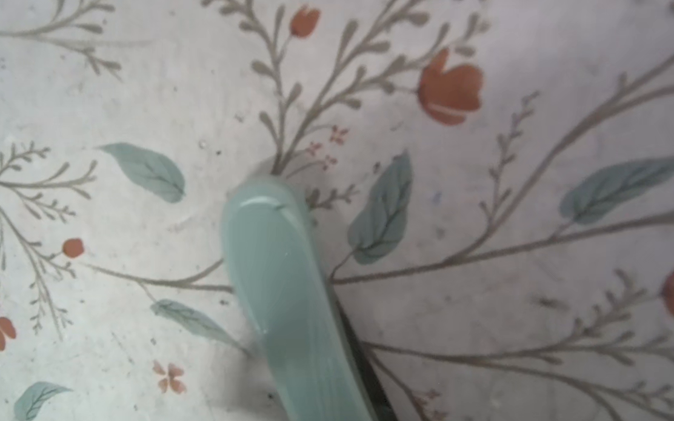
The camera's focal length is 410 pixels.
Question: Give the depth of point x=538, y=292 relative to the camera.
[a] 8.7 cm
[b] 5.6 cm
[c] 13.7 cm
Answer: a

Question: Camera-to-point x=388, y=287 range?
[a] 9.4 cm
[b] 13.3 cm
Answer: a

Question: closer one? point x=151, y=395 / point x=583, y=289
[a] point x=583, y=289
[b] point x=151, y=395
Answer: a

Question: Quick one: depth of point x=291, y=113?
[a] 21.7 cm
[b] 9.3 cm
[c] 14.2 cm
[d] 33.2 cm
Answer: b

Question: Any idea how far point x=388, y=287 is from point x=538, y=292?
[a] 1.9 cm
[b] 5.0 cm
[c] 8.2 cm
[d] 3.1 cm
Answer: d

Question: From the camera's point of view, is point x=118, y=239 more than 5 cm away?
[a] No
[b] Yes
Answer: b

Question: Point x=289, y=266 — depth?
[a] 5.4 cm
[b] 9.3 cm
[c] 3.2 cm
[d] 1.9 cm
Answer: b

